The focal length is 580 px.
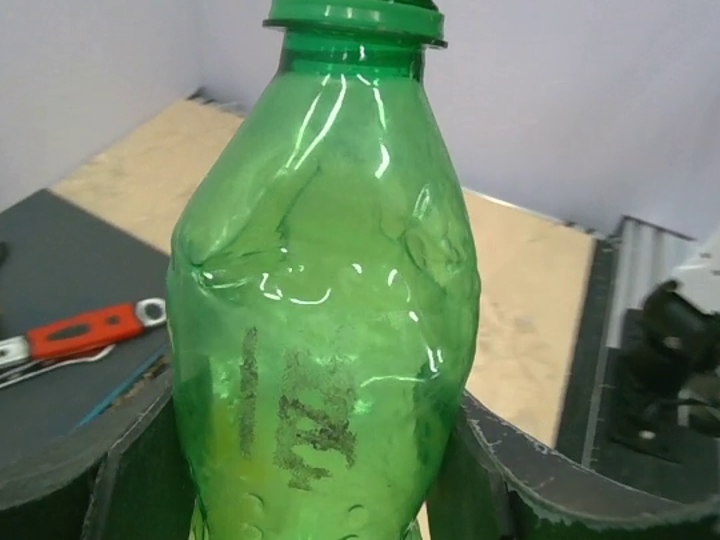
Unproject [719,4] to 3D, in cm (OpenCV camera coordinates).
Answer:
(40.0, -29.6, 65.1)

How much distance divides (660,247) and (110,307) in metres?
0.73

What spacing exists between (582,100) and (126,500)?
81.2 centimetres

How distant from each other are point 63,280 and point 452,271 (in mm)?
596

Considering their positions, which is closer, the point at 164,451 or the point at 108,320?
the point at 164,451

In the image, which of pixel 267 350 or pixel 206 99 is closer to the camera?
pixel 267 350

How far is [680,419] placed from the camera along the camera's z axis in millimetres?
608

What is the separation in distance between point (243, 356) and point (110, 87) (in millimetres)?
837

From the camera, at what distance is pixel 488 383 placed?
0.63 metres

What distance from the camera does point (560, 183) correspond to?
33.94 inches

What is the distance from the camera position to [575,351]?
675 mm

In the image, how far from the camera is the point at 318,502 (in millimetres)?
102

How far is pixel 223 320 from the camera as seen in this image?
0.10 meters

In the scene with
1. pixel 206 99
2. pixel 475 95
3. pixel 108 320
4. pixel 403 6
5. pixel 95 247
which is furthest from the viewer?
pixel 206 99

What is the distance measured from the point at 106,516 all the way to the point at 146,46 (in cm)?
90.5

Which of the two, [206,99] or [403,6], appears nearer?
[403,6]

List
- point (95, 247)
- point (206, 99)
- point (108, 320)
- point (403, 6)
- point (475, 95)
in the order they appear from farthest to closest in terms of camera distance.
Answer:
point (206, 99) → point (475, 95) → point (95, 247) → point (108, 320) → point (403, 6)

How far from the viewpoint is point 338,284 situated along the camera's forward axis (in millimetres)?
93

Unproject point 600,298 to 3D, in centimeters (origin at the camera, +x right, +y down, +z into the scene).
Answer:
(30.8, 3.6, 74.6)

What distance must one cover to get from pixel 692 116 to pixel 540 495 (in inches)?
31.74

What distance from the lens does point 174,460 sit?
104 millimetres

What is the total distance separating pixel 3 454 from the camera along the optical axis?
460 mm

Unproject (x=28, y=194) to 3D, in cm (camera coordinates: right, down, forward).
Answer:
(-43.4, -9.9, 73.6)
